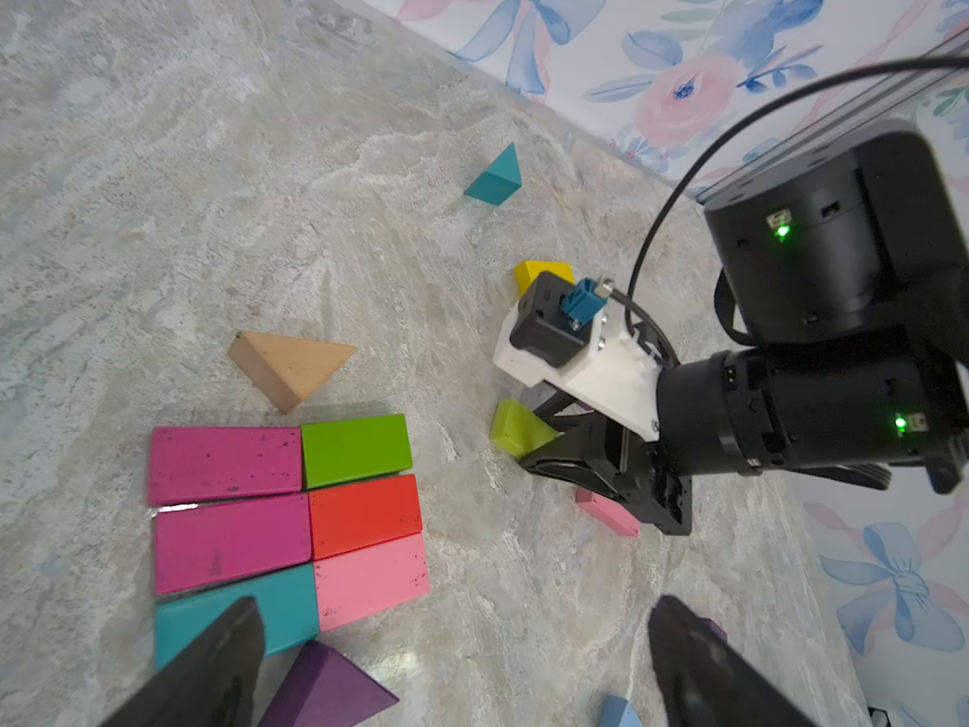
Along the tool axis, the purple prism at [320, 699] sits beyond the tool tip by 39 millimetres.
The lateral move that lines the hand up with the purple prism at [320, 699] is 56 millimetres to the left.
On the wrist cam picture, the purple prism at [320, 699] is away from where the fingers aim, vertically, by 104 millimetres down.
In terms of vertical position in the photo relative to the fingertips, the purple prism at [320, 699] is further down.
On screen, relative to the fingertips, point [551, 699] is lower.
